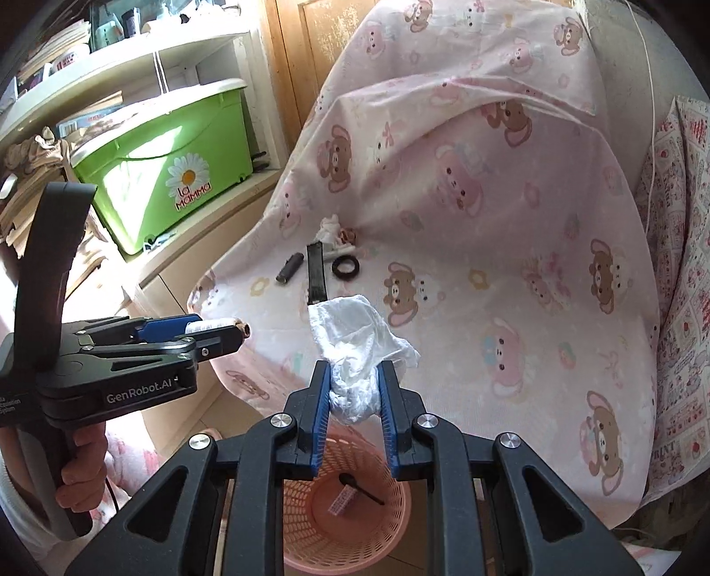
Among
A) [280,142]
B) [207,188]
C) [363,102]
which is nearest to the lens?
[363,102]

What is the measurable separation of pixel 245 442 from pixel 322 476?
55.4cm

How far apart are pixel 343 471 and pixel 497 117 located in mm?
650

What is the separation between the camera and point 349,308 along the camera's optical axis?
0.139 m

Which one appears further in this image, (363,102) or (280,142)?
(280,142)

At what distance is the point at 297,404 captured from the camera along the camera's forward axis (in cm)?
8.8

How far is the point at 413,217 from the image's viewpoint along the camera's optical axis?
1.029 feet

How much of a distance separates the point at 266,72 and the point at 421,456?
75.2 centimetres

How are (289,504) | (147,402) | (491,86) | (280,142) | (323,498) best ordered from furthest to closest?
1. (280,142)
2. (323,498)
3. (289,504)
4. (491,86)
5. (147,402)

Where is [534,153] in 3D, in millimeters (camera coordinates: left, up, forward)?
(-175, 142, 195)

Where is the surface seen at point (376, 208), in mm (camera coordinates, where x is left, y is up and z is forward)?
(-28, 120, 346)

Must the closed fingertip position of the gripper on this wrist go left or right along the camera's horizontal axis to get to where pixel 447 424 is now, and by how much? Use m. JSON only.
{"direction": "right", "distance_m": 0.027}

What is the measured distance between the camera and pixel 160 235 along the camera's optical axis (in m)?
0.471

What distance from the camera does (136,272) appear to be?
397 millimetres

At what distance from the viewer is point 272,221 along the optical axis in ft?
1.148

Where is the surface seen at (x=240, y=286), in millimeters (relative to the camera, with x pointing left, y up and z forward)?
(151, 16, 338)

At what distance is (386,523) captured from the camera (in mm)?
378

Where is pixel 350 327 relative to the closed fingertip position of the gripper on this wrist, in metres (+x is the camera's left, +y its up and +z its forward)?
(0.003, 0.022, 0.005)

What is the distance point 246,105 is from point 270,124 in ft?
0.406

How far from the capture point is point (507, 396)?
0.188m

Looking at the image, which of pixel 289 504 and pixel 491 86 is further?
pixel 289 504

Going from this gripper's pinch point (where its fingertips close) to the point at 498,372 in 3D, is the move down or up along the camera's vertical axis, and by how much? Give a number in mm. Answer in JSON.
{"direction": "down", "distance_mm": 27}

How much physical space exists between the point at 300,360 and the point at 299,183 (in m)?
0.262

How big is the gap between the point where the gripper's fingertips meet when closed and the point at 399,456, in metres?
0.065

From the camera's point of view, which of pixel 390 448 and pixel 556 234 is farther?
pixel 556 234

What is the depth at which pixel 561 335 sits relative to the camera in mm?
217

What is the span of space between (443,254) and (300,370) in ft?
0.708
